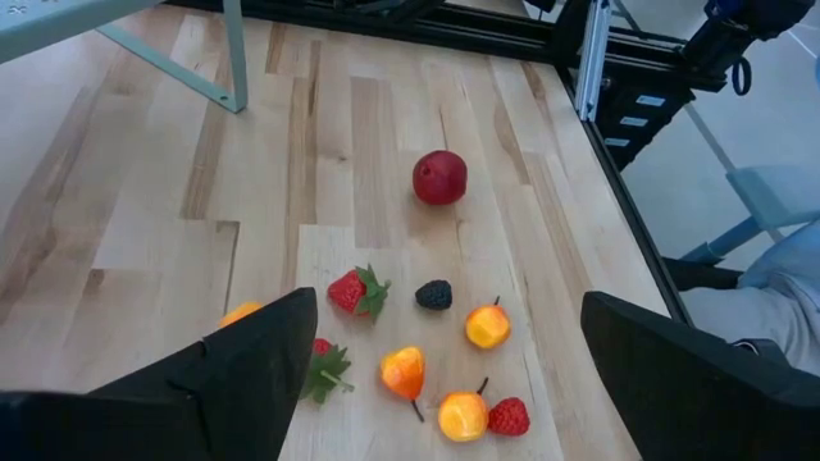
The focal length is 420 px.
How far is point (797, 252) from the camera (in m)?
0.63
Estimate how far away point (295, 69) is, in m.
0.43
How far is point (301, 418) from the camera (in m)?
0.25
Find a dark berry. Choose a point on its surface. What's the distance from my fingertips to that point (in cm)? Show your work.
Where the fingertips would meet: pixel (452, 306), depth ≈ 11.0 cm
Dark berry: pixel (433, 295), depth ≈ 30.0 cm
Forward = object depth − fingertip depth = 30.0 − 11.0 = 19.0 cm
Right of the fingertips ≈ 0.4 cm
Down from the fingertips ≈ 2.5 cm
Total distance = √(forward² + right² + down²) = √(19.0² + 0.4² + 2.5²) = 19.2 cm
